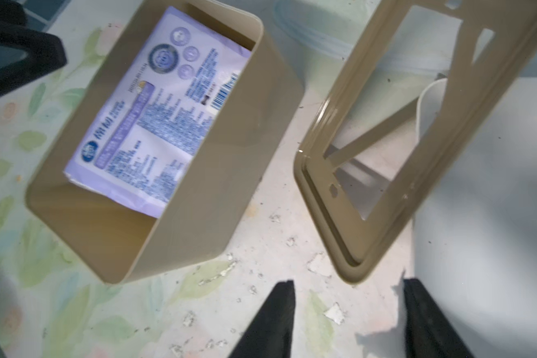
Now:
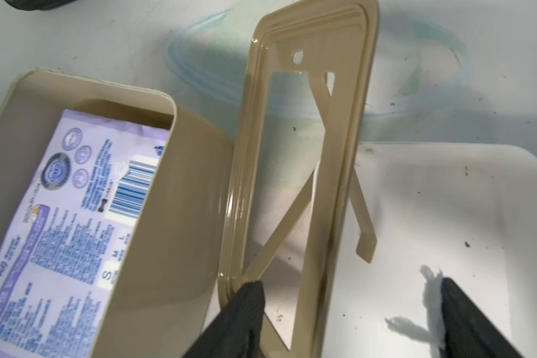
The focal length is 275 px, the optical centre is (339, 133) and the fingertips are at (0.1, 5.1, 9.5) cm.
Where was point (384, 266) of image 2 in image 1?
[460, 195]
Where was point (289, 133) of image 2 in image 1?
[383, 82]
